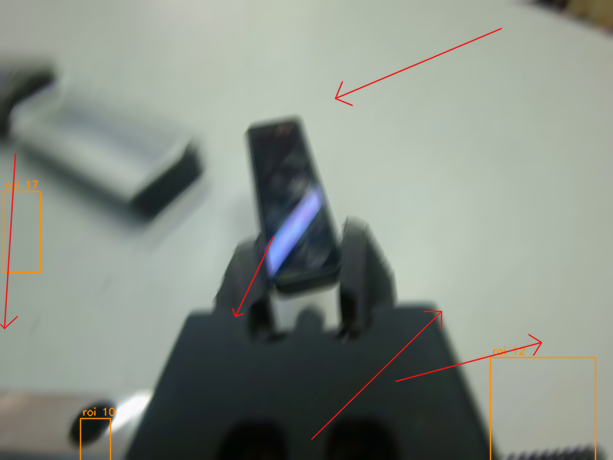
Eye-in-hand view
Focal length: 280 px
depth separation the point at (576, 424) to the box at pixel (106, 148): 4.9 cm
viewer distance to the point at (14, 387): 11.1 cm
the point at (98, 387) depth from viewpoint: 11.4 cm
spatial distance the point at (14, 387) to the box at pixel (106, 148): 12.9 cm
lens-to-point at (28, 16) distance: 29.0 cm
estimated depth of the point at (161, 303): 13.4 cm
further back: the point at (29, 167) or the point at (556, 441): The point at (29, 167)
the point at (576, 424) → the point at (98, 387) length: 20.1 cm
